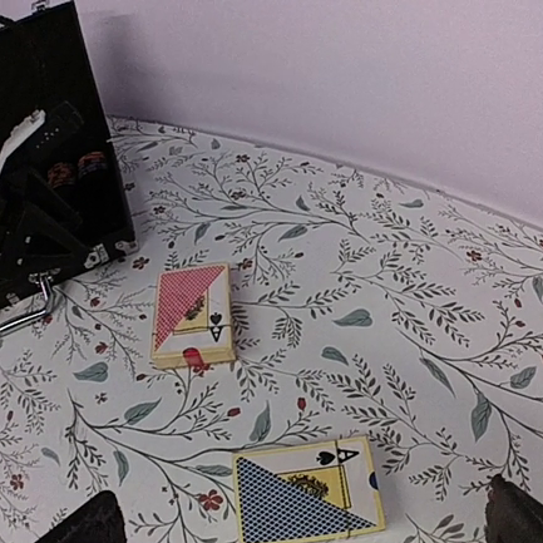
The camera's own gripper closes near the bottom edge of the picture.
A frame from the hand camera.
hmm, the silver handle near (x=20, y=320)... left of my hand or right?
left
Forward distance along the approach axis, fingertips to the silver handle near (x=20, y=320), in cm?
25.1 cm
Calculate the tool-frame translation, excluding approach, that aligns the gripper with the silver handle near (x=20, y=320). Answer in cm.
left: 27.2 cm; down: 8.3 cm
